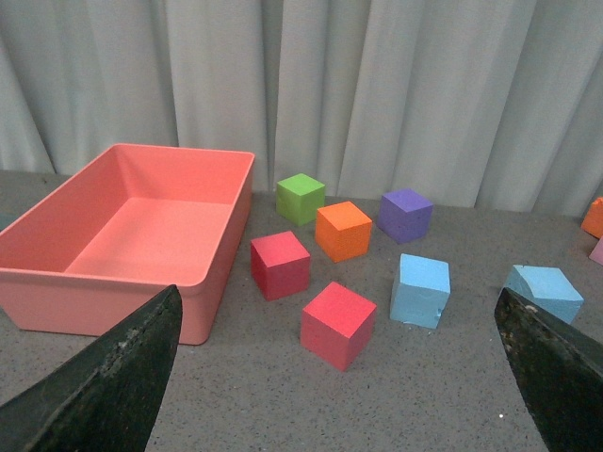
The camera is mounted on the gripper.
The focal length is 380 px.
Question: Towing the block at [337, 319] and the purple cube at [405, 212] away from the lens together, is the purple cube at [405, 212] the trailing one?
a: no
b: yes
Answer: a

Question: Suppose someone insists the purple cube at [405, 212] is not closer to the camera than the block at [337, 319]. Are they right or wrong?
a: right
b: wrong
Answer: a

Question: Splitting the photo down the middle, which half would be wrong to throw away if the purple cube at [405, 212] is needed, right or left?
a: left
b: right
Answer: b

